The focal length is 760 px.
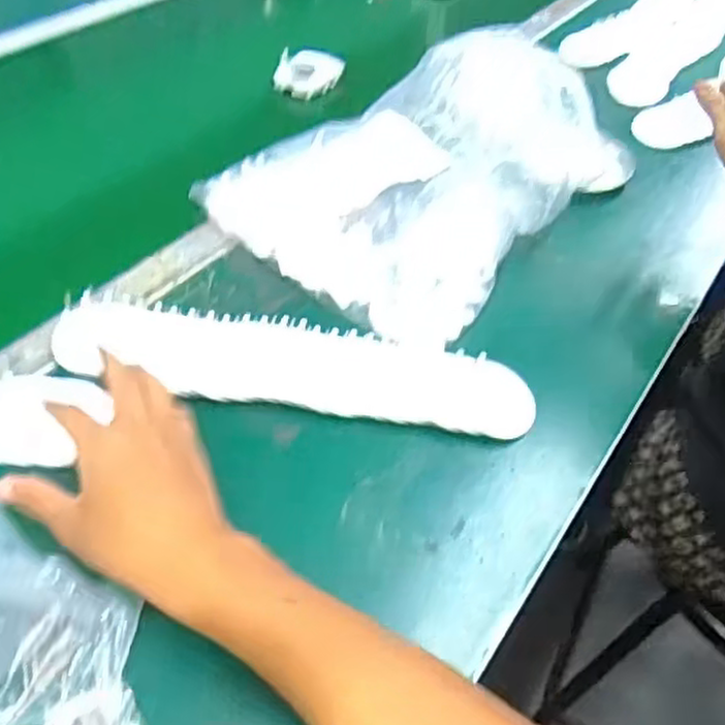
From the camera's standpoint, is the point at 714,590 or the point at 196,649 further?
the point at 714,590

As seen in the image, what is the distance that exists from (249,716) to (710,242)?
1.892ft

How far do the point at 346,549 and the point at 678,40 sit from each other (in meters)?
0.876

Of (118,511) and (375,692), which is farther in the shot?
(118,511)

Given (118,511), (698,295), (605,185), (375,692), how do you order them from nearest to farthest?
(375,692) → (118,511) → (698,295) → (605,185)

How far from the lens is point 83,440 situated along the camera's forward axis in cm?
40.6

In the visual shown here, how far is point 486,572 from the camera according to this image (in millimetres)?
452

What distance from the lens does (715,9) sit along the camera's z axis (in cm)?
111.0

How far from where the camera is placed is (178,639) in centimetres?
39.2

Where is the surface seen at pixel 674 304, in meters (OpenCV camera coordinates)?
(0.262, -0.049, 0.641)

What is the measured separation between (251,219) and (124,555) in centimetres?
34.9

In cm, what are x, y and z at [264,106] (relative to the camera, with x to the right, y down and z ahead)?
(-11.7, -30.8, 91.9)

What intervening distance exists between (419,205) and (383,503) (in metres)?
0.255

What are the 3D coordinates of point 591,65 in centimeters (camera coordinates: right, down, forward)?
(28.7, -37.3, 96.0)

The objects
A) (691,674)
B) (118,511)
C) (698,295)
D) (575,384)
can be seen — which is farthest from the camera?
(691,674)

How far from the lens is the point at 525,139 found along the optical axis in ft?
2.104

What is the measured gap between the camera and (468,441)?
52.5cm

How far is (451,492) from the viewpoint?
1.622ft

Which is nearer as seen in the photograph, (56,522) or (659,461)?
(56,522)

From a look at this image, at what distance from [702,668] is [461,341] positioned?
2.692 feet

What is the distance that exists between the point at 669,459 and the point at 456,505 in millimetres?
365

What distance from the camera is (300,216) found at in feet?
2.108

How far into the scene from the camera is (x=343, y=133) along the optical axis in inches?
25.30
